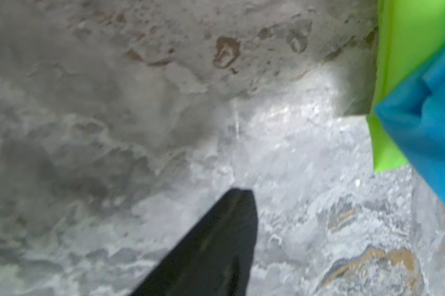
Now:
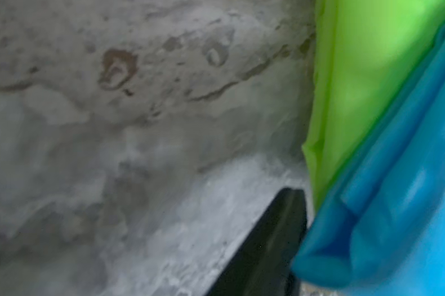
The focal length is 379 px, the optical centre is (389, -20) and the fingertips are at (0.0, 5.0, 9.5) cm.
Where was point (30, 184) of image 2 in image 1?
[169, 136]
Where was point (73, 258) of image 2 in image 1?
[197, 196]
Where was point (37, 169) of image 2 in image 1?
[173, 125]
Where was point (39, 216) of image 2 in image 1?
[175, 161]
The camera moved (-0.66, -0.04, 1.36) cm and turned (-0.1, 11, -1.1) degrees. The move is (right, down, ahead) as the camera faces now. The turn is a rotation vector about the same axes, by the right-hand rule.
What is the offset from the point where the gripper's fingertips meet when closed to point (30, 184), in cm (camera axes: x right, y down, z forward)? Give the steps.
Same point in image 1: (169, 136)
Lens distortion: small
Without the rotation = (169, 136) rotated by (0.1, -11, 1.1) degrees = (55, 153)
Disparity in y = 153 − 184 = -31 px
Pixels from centre = 153 − (-20) = 173 px
Depth = (focal length × move down − pixels from centre × move ahead) / disparity = (379 × (-0.04) − 173 × 1.36) / (-31) = (-15.16 − 235.28) / (-31) = -250.44 / (-31) = 8.1 cm
Right of the camera ≈ -7.7 cm
Down from the camera ≈ 4.1 cm
From the fingertips = (right, down, depth) − fingertips = (-7.7, 4.1, 8.1) − (0.0, 5.0, 9.5) = (-7.7, -0.9, -1.4) cm
Would closing now pinch that exact spot? no
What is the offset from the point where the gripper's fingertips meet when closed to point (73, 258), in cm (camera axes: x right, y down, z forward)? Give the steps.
Same point in image 1: (197, 196)
Lens distortion: small
Without the rotation = (197, 196) rotated by (0.1, -11, 1.1) degrees = (90, 218)
Disparity in y = 218 − 258 = -40 px
Pixels from centre = 218 − (-20) = 238 px
Depth = (focal length × move down − pixels from centre × move ahead) / disparity = (379 × (-0.04) − 238 × 1.36) / (-40) = (-15.16 − 323.68) / (-40) = -338.84 / (-40) = 8.5 cm
Right of the camera ≈ -7.1 cm
Down from the camera ≈ 5.8 cm
From the fingertips = (right, down, depth) − fingertips = (-7.1, 5.8, 8.5) − (0.0, 5.0, 9.5) = (-7.1, 0.8, -1.0) cm
Would closing now pinch that exact spot? no
